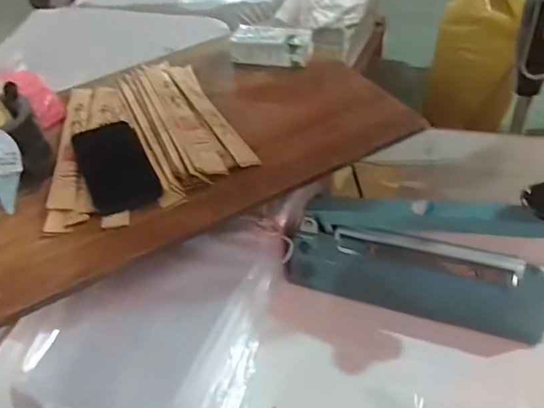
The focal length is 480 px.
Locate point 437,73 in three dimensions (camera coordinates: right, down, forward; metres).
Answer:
(0.544, -0.428, 1.585)

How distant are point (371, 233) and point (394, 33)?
1692 mm

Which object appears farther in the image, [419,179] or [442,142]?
[419,179]

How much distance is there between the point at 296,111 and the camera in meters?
0.689

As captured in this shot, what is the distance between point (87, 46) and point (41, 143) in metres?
1.244

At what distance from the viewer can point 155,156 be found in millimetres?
591

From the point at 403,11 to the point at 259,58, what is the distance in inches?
56.06

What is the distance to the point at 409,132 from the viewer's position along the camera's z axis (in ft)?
2.036

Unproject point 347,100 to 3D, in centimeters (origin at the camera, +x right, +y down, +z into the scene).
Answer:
(10.7, -14.8, 69.0)

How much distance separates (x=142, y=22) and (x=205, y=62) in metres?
1.093

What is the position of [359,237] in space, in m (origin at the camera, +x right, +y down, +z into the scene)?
(0.108, 0.042, 0.596)

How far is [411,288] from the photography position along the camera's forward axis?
60.3 centimetres

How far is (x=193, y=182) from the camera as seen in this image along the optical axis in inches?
22.65

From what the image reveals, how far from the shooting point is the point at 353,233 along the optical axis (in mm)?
595

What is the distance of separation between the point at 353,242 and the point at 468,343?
17.8cm

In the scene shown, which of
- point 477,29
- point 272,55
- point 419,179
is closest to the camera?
point 419,179

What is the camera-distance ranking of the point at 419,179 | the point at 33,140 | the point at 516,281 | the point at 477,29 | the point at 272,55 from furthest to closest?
the point at 477,29
the point at 272,55
the point at 419,179
the point at 33,140
the point at 516,281

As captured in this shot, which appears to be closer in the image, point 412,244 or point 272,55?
point 412,244

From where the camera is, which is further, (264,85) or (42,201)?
(264,85)

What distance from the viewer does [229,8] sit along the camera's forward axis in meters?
1.799

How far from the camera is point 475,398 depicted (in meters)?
0.507

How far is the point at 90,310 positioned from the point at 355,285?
0.323 meters

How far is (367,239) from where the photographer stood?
1.950ft
